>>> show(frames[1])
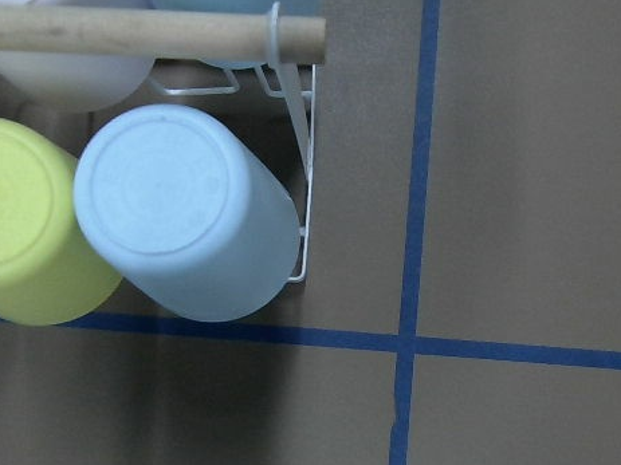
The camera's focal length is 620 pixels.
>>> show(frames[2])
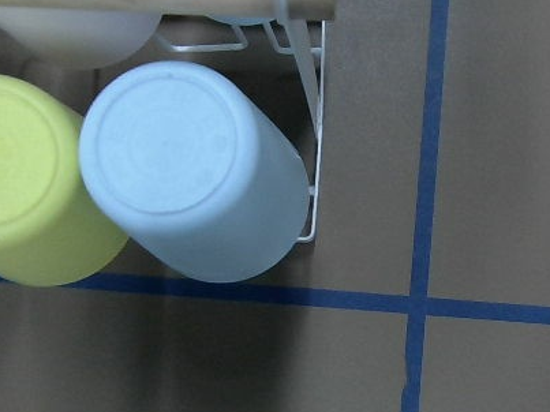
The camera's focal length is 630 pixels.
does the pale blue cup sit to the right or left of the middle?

left

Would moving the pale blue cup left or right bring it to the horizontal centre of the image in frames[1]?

right

